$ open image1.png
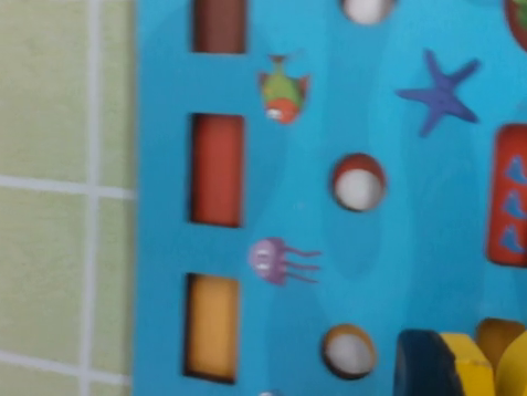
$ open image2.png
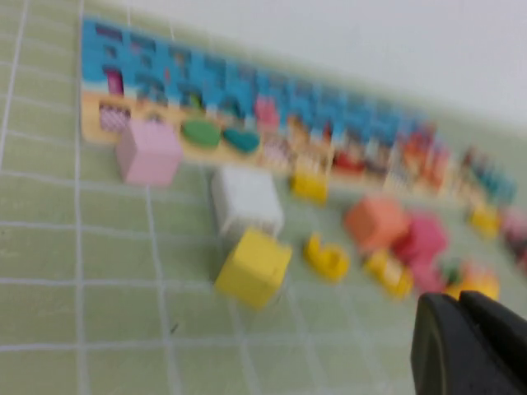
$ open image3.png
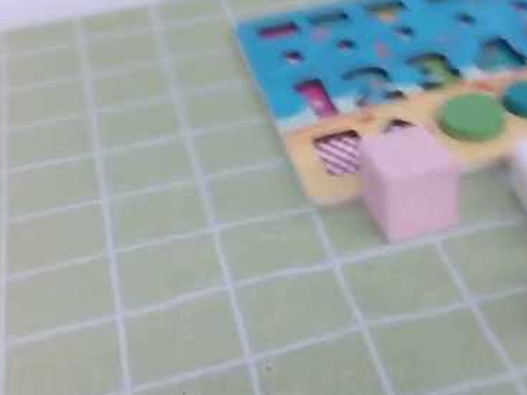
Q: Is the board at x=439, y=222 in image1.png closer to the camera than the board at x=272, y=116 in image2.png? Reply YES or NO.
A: YES
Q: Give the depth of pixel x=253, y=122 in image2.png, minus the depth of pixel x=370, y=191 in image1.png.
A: 35.7 cm
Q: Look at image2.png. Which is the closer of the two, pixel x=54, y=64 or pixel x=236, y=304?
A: Pixel x=236, y=304
